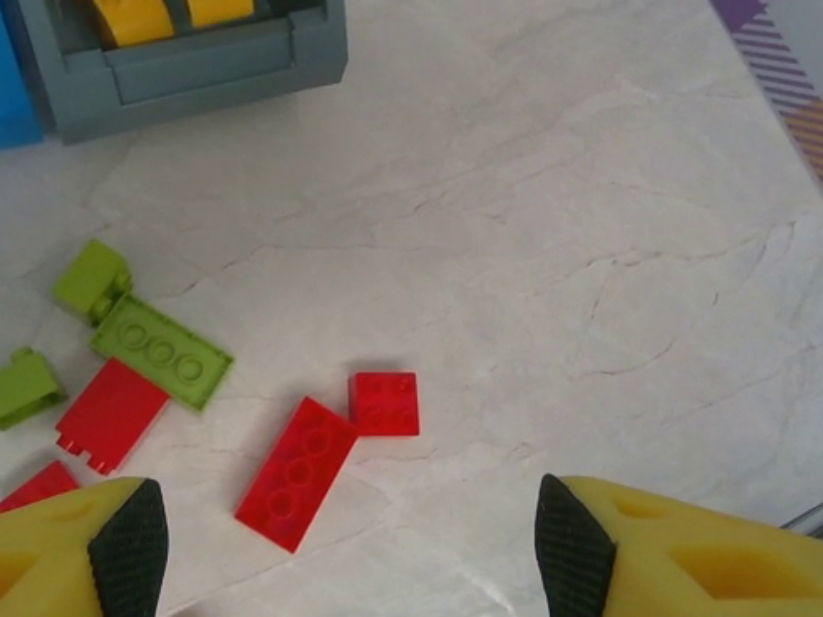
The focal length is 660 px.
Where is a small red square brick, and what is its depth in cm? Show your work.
Location: (384, 403)
Endpoints: (349, 404), (418, 404)
Apparent span = 418 - 349 = 69 px
True span ≈ 3.4 cm
Depth = focal length · true span / apparent span = 660 · 3.4 / 69 = 32.5 cm
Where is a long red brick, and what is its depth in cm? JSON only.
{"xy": [295, 471], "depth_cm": 30.4}
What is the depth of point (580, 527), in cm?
7.7
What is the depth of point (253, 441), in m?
0.324
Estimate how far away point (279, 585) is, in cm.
30.5
